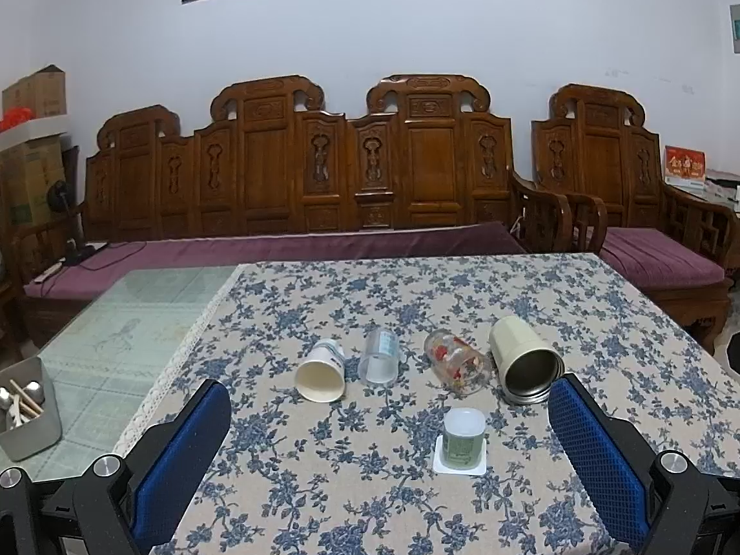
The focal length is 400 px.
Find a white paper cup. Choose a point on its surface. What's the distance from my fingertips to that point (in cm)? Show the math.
Where the fingertips would meet: at (389, 372), depth ≈ 13.1 cm
White paper cup: at (321, 371), depth ≈ 52.8 cm
Ahead = object depth − fingertip depth = 52.8 − 13.1 = 39.7 cm
Right of the fingertips ≈ -9.5 cm
Down from the fingertips ≈ 10.6 cm
Straight-line distance = √(ahead² + right² + down²) = √(39.7² + (-9.5)² + 10.6²) = 42.2 cm
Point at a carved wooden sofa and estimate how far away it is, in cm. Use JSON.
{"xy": [327, 192], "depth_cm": 164.7}
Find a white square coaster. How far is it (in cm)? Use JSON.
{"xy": [441, 468], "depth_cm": 42.3}
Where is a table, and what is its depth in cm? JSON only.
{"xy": [366, 515], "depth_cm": 36.3}
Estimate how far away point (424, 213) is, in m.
1.643
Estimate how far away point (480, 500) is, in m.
0.375
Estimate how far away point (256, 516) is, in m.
0.354
